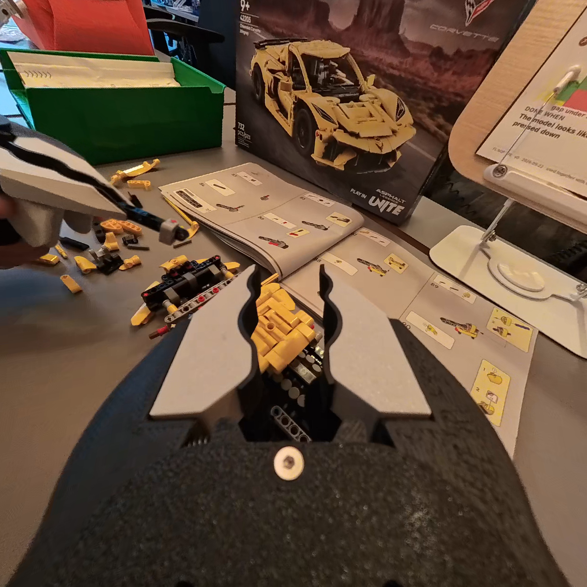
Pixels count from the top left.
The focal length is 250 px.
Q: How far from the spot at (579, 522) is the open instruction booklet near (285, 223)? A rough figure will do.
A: about 39 centimetres
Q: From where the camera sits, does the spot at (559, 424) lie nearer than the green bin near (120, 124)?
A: yes
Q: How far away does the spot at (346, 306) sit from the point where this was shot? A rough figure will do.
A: about 10 centimetres
